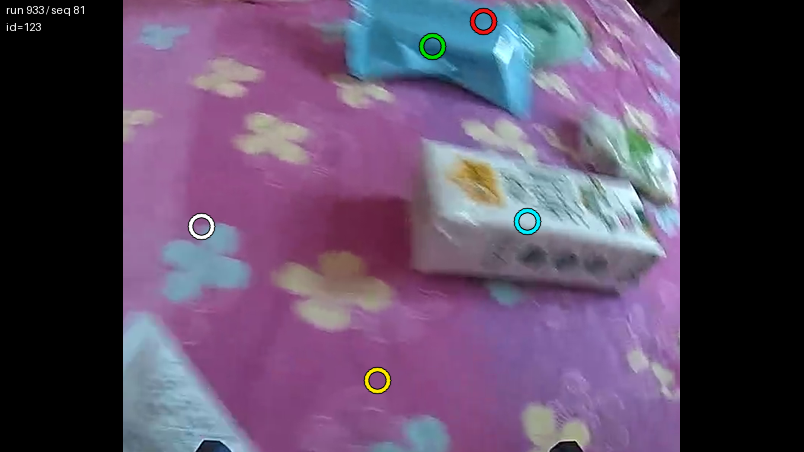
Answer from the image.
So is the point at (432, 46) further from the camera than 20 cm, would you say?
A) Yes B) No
A
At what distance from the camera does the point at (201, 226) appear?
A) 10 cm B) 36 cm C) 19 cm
C
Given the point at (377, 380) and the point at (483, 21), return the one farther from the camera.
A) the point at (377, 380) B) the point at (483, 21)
B
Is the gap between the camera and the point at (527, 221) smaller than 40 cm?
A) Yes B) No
A
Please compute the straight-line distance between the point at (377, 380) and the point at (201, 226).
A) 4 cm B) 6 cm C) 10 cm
C
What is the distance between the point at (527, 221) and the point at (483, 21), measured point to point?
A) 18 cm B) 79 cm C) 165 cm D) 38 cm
A
